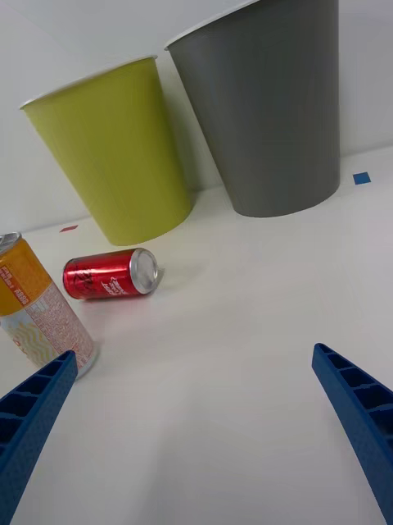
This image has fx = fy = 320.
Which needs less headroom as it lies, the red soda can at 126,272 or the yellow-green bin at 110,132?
The red soda can is less tall.

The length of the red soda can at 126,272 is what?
I'd say 112 mm.

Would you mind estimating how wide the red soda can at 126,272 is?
Around 49 mm, I'd say.

